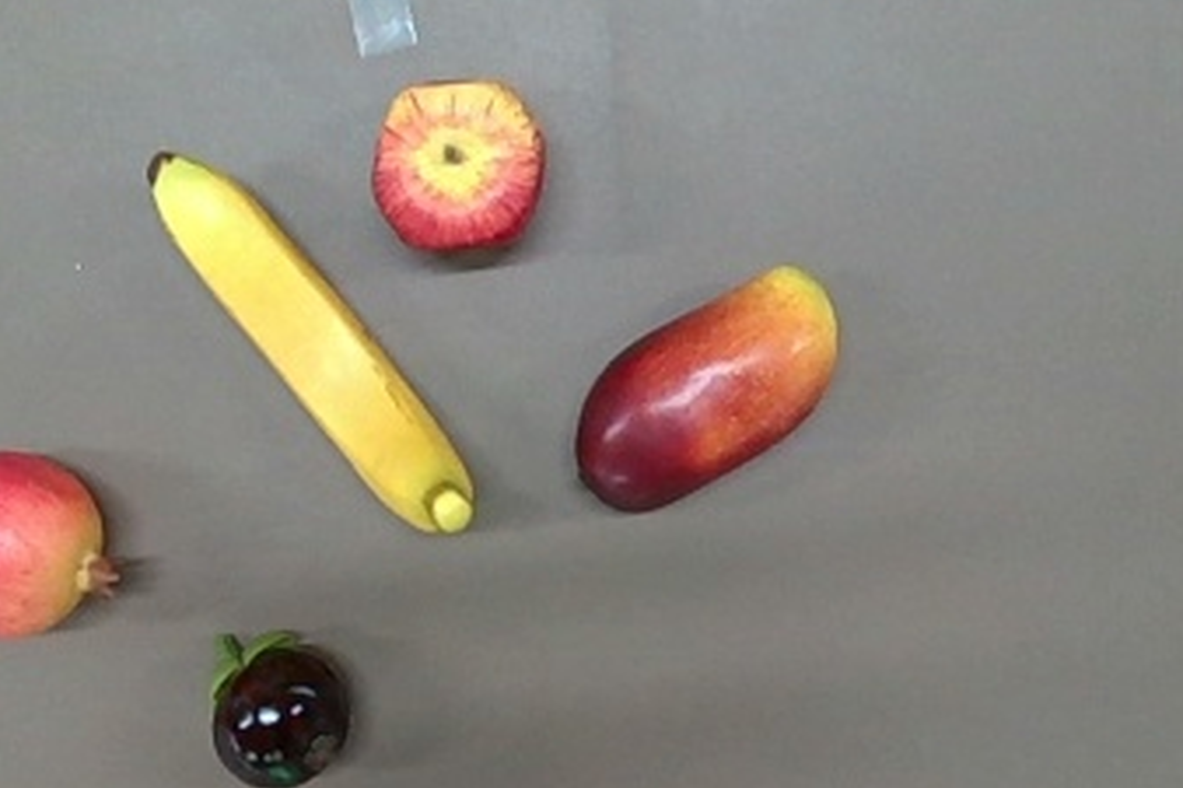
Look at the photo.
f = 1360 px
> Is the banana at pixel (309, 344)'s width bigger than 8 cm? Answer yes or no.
No.
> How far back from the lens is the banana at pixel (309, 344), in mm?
547 mm.
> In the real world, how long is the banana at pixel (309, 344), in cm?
18.9 cm.
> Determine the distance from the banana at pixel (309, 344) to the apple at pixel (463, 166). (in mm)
97 mm.
